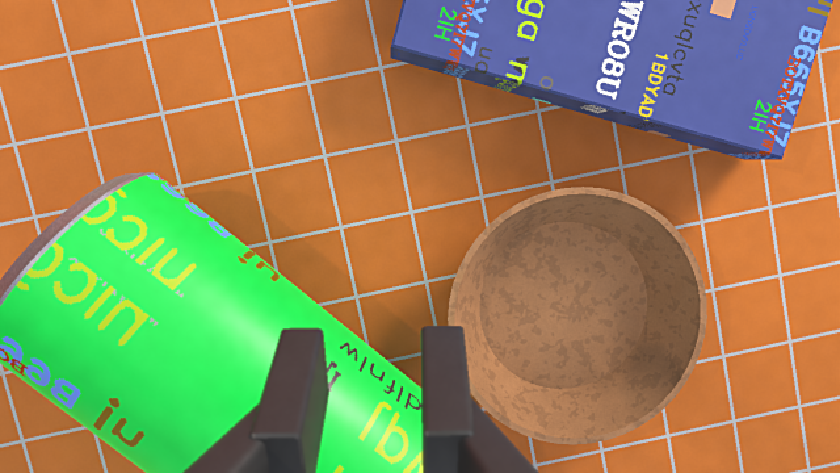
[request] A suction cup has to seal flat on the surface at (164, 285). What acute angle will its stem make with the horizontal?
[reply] Roughly 53 deg
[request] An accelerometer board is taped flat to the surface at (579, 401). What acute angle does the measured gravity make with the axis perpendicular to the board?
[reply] Roughly 59 deg
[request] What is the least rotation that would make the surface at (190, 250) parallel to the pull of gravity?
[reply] Roughly 32 deg
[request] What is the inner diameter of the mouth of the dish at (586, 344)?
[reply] Roughly 79 mm
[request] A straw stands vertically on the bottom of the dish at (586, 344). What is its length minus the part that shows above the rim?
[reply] Roughly 18 mm
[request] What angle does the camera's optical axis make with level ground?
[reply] Roughly 83 deg
